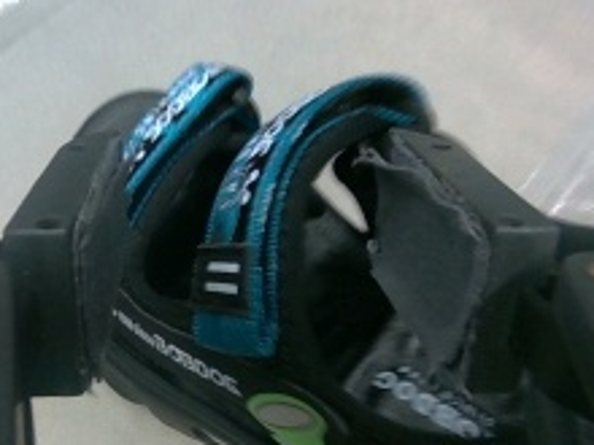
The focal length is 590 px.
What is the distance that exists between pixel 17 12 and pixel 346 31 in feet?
0.465

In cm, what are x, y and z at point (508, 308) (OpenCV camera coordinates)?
(2.9, 1.2, 8.7)

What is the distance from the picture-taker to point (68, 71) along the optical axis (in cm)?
22.7

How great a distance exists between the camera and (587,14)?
241mm

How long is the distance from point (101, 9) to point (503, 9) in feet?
0.550

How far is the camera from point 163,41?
23.7cm

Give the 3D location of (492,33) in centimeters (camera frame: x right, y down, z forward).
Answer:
(7.6, -7.5, 23.9)

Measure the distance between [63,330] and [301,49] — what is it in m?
0.181

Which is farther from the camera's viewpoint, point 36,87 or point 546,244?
point 36,87

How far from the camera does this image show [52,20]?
23.8 centimetres

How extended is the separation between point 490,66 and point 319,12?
0.071 metres

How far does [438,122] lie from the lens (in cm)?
22.1

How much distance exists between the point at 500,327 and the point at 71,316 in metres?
0.060

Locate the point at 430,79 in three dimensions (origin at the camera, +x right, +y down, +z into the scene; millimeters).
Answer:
(50, -55, 229)

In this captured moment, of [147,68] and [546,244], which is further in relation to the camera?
[147,68]

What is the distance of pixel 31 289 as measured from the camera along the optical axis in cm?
7.7

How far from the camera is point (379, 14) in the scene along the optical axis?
9.61 inches

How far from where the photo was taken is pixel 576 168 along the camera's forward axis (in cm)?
20.8

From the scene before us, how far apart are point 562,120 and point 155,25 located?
6.36 inches

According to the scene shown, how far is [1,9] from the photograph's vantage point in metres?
0.236
